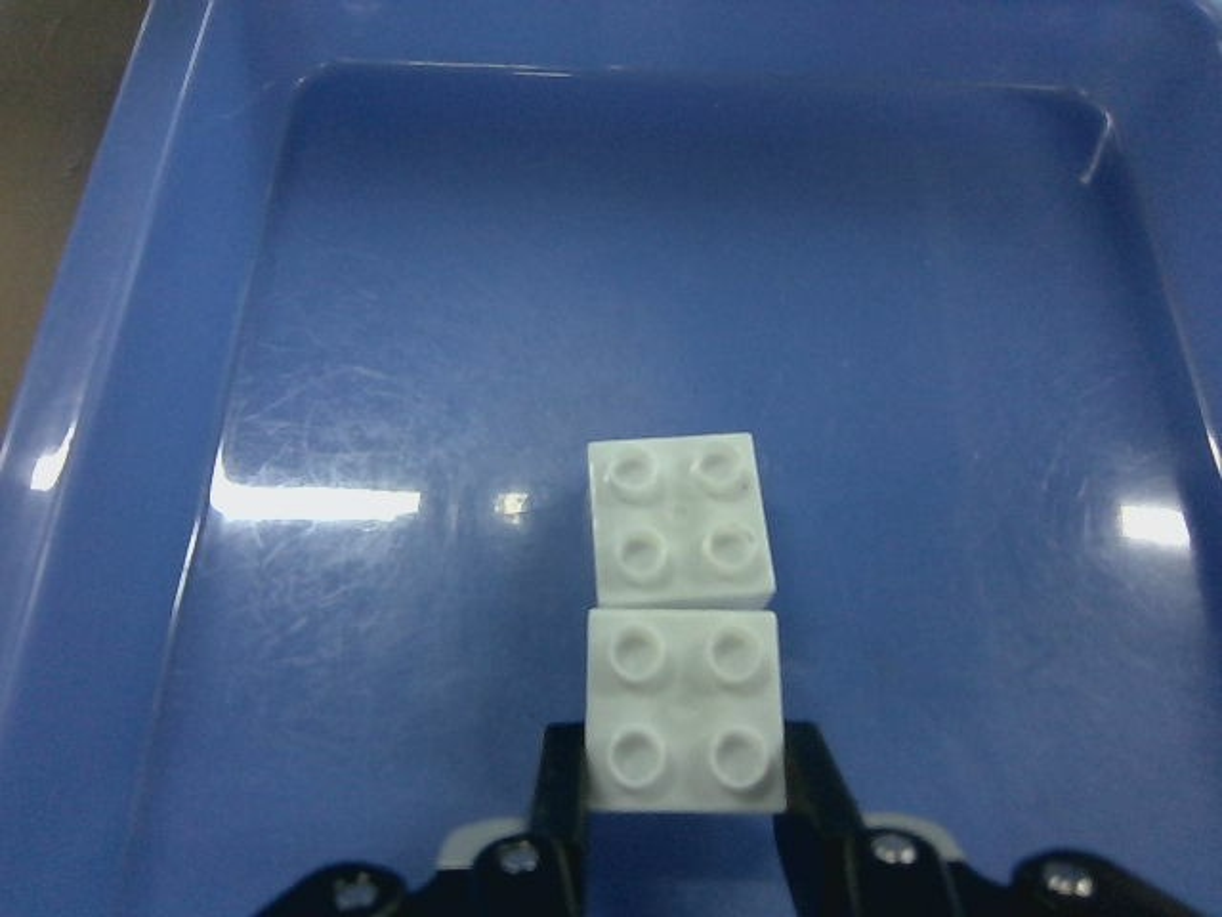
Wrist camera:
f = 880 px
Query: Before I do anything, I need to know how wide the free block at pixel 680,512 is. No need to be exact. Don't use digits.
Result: three centimetres
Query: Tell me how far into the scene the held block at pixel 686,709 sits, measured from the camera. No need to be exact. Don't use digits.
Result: fourteen centimetres
